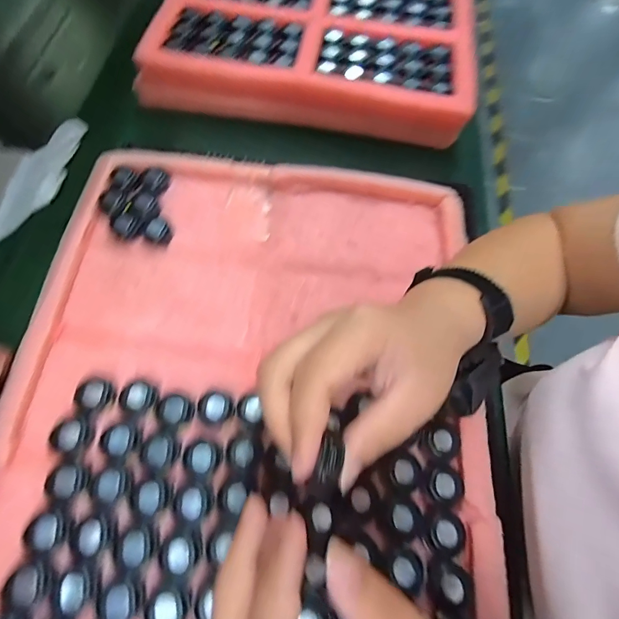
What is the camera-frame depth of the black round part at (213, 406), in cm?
29.8
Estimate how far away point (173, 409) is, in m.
0.29
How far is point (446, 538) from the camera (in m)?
0.27
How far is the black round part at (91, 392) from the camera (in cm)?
30.0
